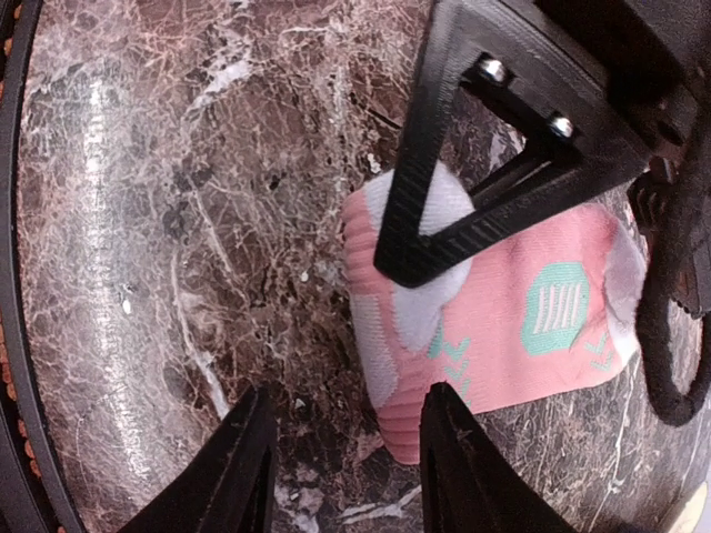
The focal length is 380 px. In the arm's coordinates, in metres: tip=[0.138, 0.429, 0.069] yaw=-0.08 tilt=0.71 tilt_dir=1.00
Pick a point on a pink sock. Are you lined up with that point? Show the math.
Pink sock: at (529, 321)
Going straight down, the gripper lands at: (289, 351)
Offset right in the image ≈ 0.105 m
Offset up in the image ≈ 0.006 m
Image right, in the arm's axes = (cos(yaw), sin(yaw)) = (cos(-0.08), sin(-0.08)) = (0.997, -0.080)
Image up, in the arm's axes = (-sin(yaw), cos(yaw)) = (0.080, 0.997)
Move = offset right × image right + offset up × image up = 0.105 × (0.997, -0.080) + 0.006 × (0.080, 0.997) = (0.105, -0.002) m
New position = tip + move = (0.138, 0.429) + (0.105, -0.002) = (0.243, 0.427) m
Distance to move = √(0.105² + (-0.002)²) = 0.105 m
Lined up (within 0.02 m)? 0.105 ≥ 0.02, so no
